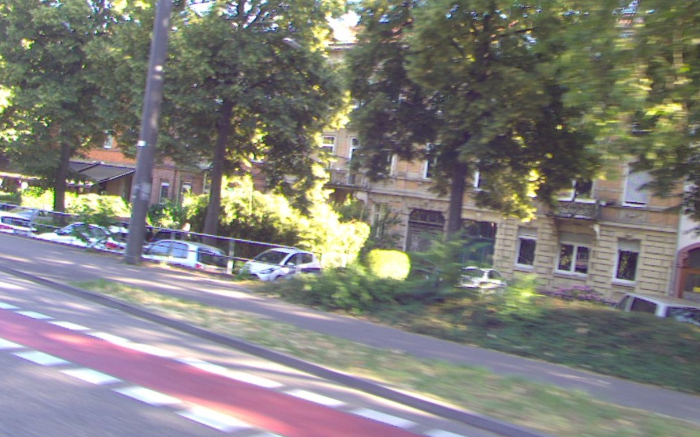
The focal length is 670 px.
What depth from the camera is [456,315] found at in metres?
10.8

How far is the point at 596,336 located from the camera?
925 centimetres

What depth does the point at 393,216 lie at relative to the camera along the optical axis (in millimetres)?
38429

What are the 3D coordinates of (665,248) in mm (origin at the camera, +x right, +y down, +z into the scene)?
(14814, 1370, 30183)

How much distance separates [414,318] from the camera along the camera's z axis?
10.8 m

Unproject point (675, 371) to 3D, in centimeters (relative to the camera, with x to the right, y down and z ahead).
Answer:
(412, 186, 808)

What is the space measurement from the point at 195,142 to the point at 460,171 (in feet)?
32.5

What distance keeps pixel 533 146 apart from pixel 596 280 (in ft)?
45.6

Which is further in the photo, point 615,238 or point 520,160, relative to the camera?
point 615,238

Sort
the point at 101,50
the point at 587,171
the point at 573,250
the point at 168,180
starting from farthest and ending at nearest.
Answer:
the point at 168,180, the point at 573,250, the point at 101,50, the point at 587,171

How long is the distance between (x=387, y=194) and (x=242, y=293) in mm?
25934

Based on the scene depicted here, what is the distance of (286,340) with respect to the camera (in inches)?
343

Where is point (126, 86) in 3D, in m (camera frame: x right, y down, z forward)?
(-8.72, -5.00, 27.25)

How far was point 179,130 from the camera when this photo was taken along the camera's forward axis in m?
25.6

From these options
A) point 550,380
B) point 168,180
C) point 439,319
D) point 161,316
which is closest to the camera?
point 550,380

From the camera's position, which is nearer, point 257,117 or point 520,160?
point 520,160

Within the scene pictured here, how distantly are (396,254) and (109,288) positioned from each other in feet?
69.2

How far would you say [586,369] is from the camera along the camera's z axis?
8.59 meters

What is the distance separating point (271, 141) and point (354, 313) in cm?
1860

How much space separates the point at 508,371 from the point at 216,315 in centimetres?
435

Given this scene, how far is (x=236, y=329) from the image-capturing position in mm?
8995

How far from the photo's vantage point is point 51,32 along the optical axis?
32.0m
